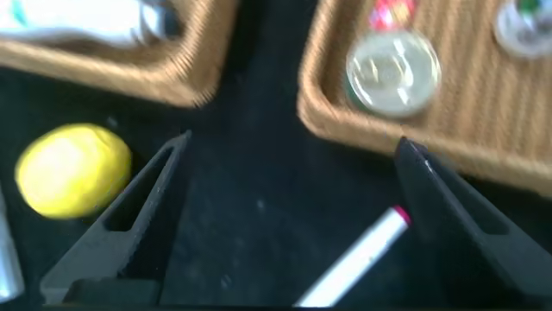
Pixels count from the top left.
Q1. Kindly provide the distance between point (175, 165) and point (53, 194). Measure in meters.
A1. 0.158

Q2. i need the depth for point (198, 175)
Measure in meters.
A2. 0.251

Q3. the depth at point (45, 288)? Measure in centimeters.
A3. 6.7

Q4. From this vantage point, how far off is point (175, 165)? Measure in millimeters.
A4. 106

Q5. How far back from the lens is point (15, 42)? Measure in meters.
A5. 0.197

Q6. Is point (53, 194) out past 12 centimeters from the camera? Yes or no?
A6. Yes.

